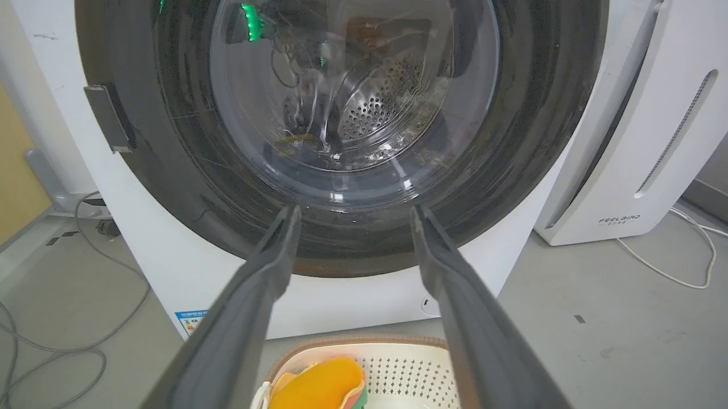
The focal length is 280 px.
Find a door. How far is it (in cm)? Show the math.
Location: (511, 142)
Edge pixels: (106, 138), (569, 138)
Span in pixels = 569 - 106 = 463 px
Real span ≈ 48.8 cm
Depth = focal length * real span / span in pixels = 280 * 48.8 / 463 = 29.5 cm
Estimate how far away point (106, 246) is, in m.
0.77
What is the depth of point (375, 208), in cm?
38.2
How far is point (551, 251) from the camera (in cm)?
78.3
